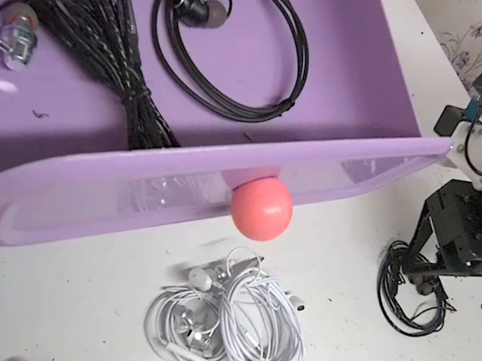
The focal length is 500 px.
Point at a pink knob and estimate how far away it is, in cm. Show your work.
Location: (260, 200)
Opposite edges: (234, 219), (292, 200)
Span in pixels = √((292 − 234)² + (219 − 200)²) = 61 px
True span ≈ 2.3 cm
Depth = focal length × true span / span in pixels = 500 × 2.3 / 61 = 18.9 cm
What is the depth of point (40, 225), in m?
0.154
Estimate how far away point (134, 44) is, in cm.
20.0
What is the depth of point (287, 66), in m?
0.263
